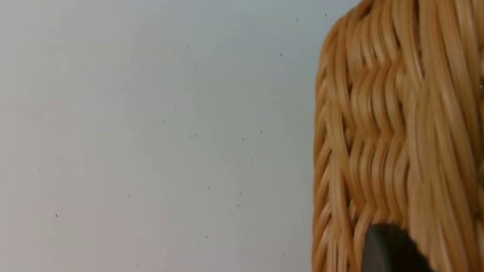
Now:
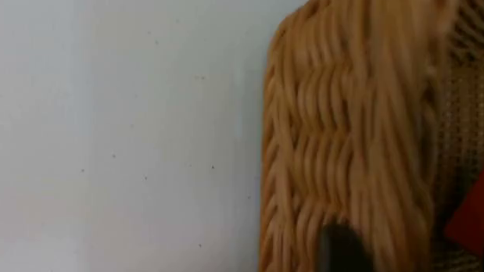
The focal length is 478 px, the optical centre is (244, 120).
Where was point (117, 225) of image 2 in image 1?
[155, 225]
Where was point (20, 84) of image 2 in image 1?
[98, 155]
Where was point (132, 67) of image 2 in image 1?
[154, 138]
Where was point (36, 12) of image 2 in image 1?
[102, 119]
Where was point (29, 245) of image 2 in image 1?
[109, 236]
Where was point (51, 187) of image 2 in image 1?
[117, 205]
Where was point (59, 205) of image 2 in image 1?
[123, 215]
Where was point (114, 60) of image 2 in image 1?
[144, 136]
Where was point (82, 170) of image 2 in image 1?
[133, 196]
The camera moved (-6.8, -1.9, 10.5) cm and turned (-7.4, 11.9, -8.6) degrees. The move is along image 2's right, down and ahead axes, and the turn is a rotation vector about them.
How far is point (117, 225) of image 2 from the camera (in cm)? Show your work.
Same point in image 1: (155, 225)
Lens distortion: small
Corrected for the turn = (155, 225) rotated by (7.4, -11.9, 8.6) degrees = (38, 144)
Parallax in y = 144 - 225 = -81 px
Pixels from centre = 144 - 120 = 24 px
Depth = (focal length * move down - pixels from centre * move ahead) / parallax = (478 * (-1.9) - 24 * 10.5) / (-81) = (-908.2 - 252) / (-81) = -1160.2 / (-81) = 14.3 cm
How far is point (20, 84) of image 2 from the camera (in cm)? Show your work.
Same point in image 1: (98, 155)
Lens distortion: small
Corrected for the turn = (98, 155) rotated by (7.4, -11.9, 8.6) degrees = (-19, 61)
Parallax in x = -19 - 20 = -39 px
Pixels from centre = -19 - 244 = -263 px
Depth = (focal length * move right - pixels from centre * move ahead) / parallax = (478 * (-6.8) - (-263) * 10.5) / (-39) = (-3250.4 - (-2761.5)) / (-39) = -488.9 / (-39) = 12.5 cm
